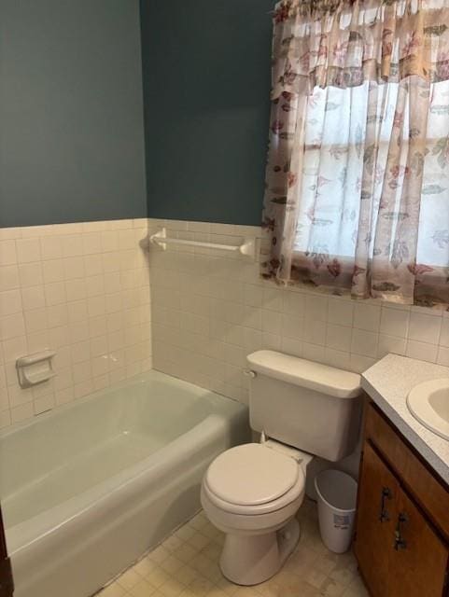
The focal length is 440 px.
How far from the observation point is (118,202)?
243 centimetres

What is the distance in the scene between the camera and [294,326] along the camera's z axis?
6.87ft

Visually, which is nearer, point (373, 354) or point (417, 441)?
point (417, 441)

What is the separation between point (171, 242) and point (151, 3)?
4.07 feet

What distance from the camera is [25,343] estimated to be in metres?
2.11

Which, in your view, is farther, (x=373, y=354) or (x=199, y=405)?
(x=199, y=405)

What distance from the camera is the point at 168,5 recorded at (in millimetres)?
2232

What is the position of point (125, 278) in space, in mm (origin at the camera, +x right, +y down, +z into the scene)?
(-570, -116, 2529)

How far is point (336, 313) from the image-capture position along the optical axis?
1.95 m

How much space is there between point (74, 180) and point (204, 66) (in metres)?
0.86

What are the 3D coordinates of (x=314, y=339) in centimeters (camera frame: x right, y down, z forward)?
(42, 19, 204)

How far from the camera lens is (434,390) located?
57.6 inches

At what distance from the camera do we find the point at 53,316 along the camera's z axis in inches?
86.7

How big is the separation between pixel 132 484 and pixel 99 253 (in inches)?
47.4

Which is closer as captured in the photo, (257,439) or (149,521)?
(149,521)

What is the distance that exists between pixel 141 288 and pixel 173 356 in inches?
17.9

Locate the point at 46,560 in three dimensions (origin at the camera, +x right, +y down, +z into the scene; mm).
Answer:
(-609, 894, 1500)

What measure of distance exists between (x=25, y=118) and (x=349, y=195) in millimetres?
1462

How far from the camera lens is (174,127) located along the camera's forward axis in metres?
2.35

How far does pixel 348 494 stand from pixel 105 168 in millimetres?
2026

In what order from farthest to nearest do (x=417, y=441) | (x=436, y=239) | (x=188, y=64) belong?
(x=188, y=64) > (x=436, y=239) > (x=417, y=441)

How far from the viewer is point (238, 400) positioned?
2398 mm

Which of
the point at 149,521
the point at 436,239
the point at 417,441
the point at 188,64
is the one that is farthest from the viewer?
the point at 188,64
